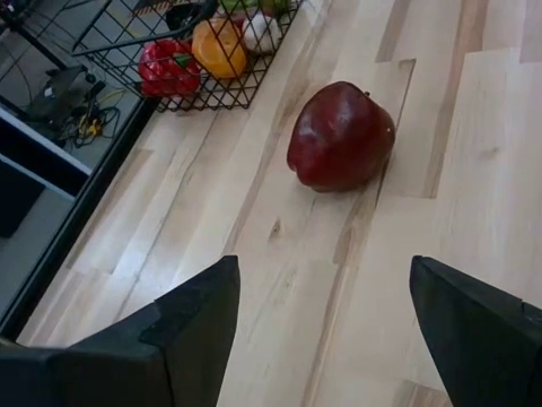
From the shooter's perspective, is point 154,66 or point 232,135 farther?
point 154,66

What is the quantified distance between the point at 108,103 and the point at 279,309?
287.3cm

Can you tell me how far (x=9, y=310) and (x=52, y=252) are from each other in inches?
2.91

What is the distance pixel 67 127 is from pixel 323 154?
3058 mm

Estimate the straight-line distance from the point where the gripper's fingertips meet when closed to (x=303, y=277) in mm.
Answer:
183

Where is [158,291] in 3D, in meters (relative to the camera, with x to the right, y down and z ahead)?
(-0.106, 0.083, 0.353)

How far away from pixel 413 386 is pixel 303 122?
19.3 cm

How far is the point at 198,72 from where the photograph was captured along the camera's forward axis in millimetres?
472

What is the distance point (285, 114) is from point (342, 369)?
26.2 cm

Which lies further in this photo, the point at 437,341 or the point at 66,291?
the point at 66,291

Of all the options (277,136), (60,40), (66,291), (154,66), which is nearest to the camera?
(277,136)

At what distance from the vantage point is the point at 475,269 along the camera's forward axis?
22.8cm

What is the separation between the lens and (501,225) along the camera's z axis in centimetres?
23.4

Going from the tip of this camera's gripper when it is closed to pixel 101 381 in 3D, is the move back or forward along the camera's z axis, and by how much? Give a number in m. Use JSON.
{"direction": "back", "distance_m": 0.064}

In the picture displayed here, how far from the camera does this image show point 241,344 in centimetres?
28.3

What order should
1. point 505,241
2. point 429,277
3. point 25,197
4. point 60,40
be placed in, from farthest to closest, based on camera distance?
point 60,40 → point 25,197 → point 505,241 → point 429,277

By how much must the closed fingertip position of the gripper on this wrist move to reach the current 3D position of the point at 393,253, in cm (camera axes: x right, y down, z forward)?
(7.2, 1.7, 15.2)

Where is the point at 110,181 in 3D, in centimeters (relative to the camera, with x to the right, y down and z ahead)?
(-21.0, -2.9, 49.2)

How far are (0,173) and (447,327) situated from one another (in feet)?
9.448

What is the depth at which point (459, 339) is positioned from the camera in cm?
7.7

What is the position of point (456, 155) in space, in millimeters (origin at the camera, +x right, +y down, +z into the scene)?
(145, -37, 276)

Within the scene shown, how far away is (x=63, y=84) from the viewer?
3.067 meters

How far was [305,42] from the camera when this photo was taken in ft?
1.468

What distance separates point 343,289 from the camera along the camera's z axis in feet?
0.870

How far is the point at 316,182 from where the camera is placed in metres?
0.285

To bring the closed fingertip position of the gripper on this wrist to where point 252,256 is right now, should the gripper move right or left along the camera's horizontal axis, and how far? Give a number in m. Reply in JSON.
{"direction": "left", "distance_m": 0.033}

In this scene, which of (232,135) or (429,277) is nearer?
(429,277)
